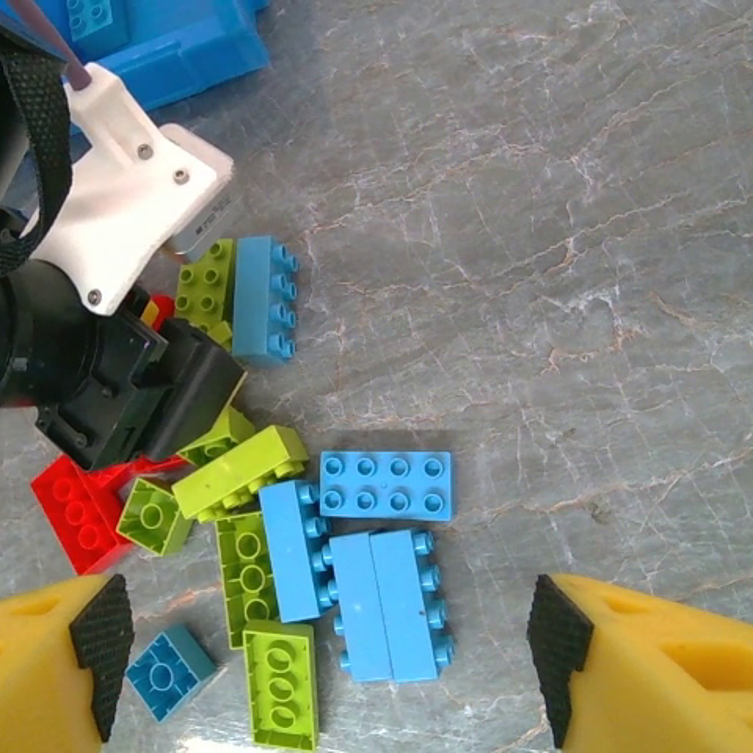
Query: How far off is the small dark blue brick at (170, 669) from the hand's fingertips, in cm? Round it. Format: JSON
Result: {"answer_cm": 25}
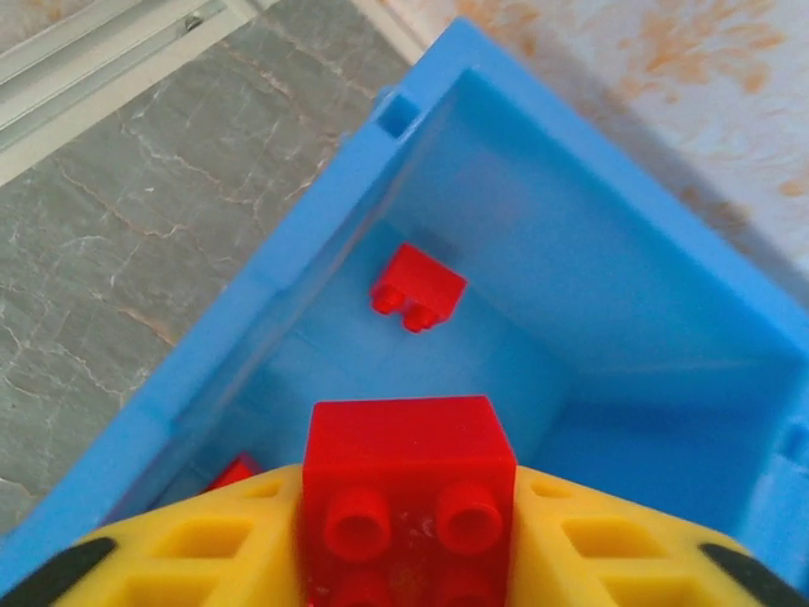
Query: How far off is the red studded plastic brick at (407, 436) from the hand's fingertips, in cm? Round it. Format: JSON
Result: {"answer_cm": 2}
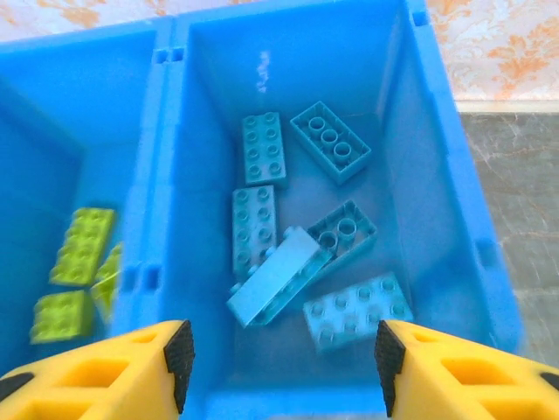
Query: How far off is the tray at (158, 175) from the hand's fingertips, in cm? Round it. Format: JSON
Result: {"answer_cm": 11}
